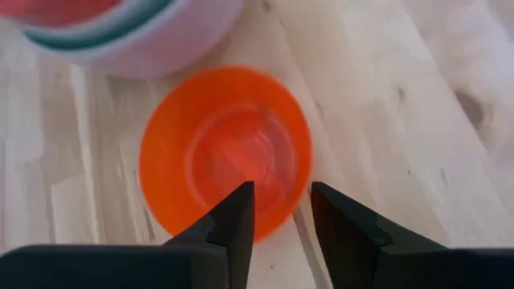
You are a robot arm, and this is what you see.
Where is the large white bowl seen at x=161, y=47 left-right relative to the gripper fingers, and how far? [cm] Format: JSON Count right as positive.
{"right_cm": -6.9}
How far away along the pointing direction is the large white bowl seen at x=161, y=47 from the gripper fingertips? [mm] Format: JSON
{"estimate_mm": 71}
